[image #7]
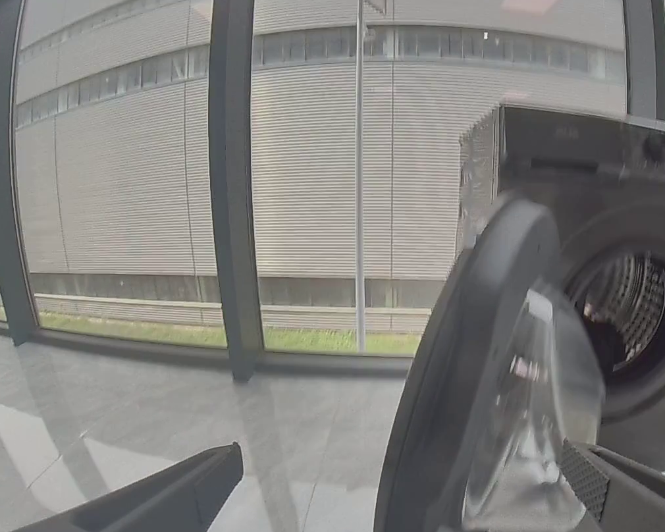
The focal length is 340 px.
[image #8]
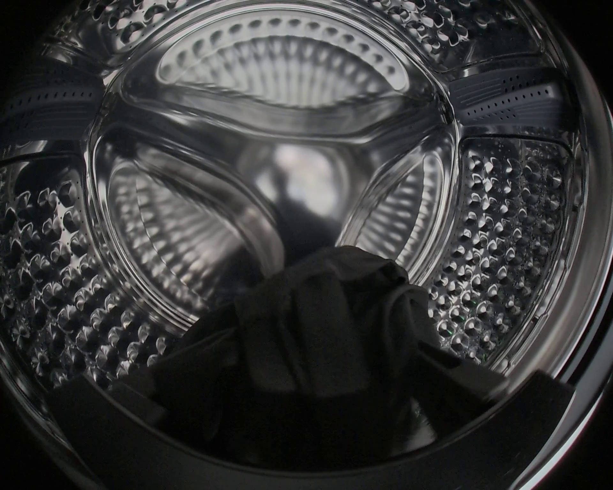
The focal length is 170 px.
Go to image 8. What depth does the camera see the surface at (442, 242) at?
The depth is 232 mm.
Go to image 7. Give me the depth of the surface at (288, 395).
Maybe 1157 mm.
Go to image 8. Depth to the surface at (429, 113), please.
That's 146 mm.
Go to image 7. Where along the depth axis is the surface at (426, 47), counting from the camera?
I'd estimate 999 mm.
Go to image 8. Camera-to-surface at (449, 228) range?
That's 222 mm.
